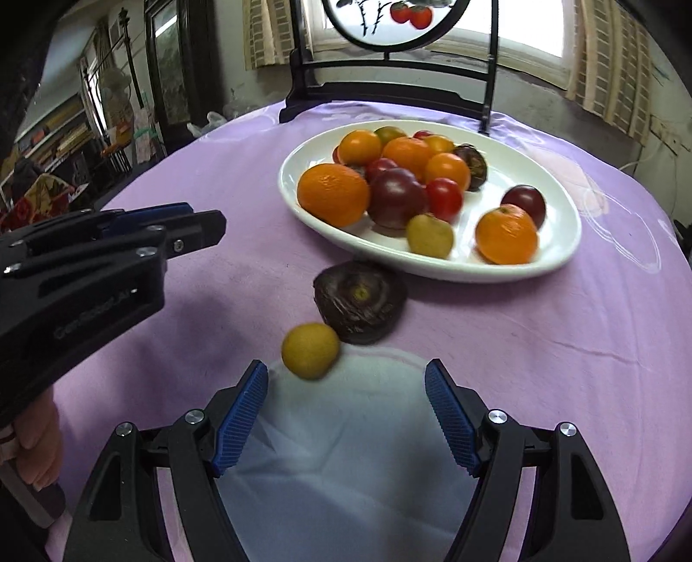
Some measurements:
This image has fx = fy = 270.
the white oval plate at column 562, row 255 ↔ the small yellow fruit at column 310, row 350 distance (inches) = 5.9
the small yellow fruit at column 310, row 350 camera distance (inches) = 4.5
the white oval plate at column 562, row 255 vs the round painted screen at column 389, row 87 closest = white oval plate
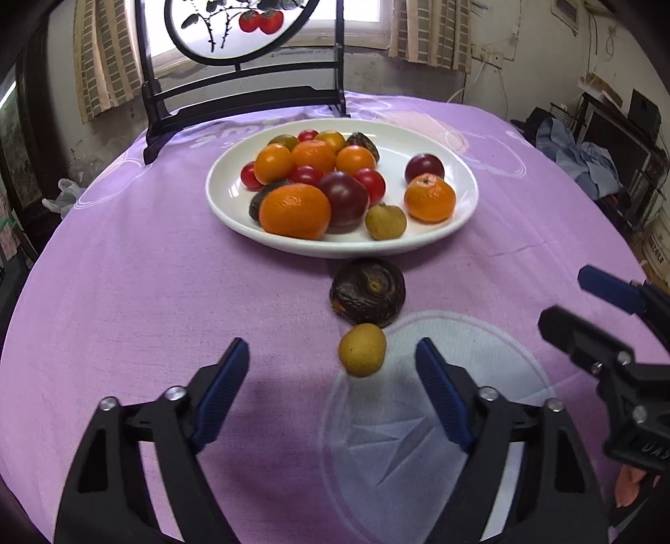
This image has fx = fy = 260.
the purple tabletop at column 147, row 301 ↔ the dark wrinkled fruit at column 367, row 297 distance (inches) = 6.3
the spot at pixel column 520, row 293 camera distance (inches) = 6.5
the small yellow fruit at column 362, row 349 vs the purple tabletop at column 147, row 301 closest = small yellow fruit
